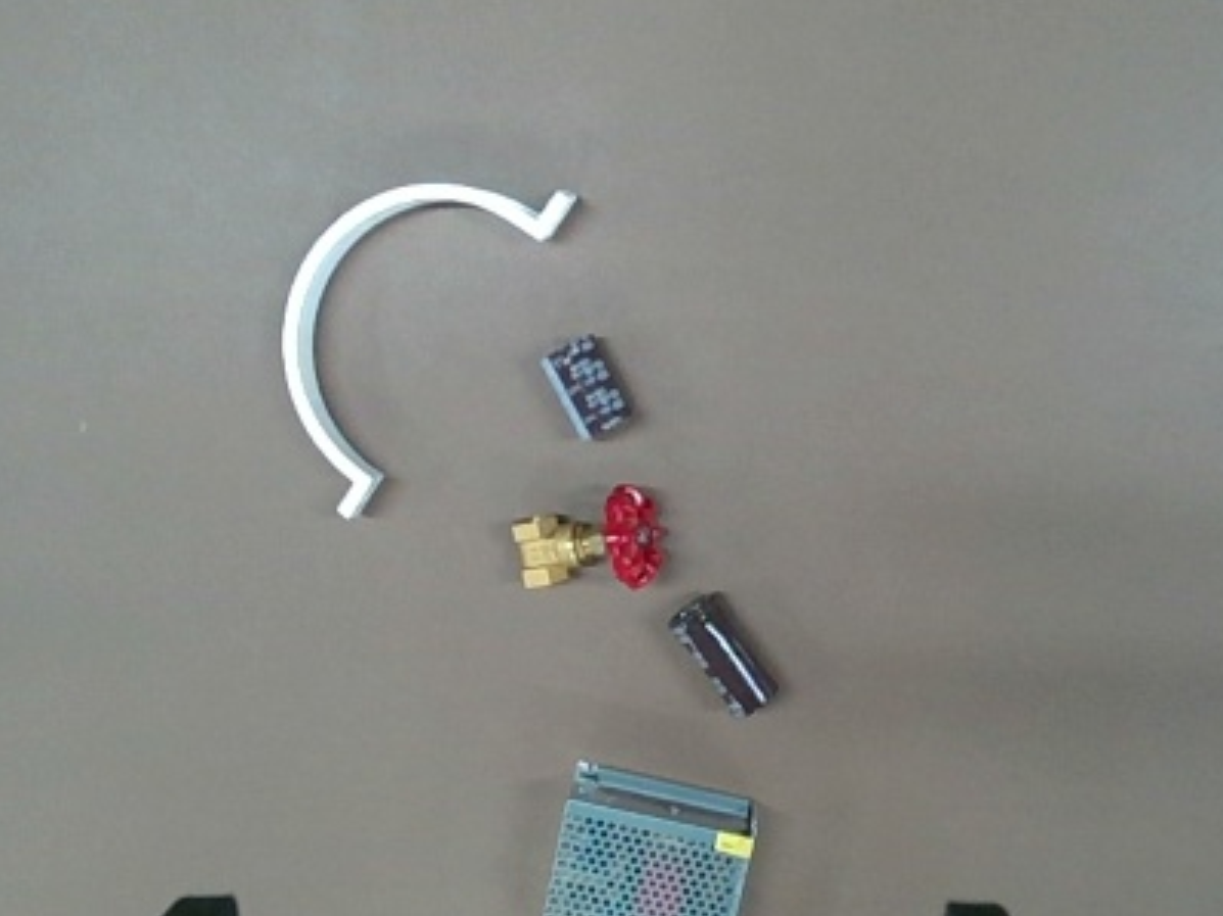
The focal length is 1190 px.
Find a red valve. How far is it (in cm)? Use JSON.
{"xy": [632, 522], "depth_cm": 58.0}
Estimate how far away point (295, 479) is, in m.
0.63
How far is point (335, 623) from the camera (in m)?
0.64
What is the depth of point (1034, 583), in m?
0.62
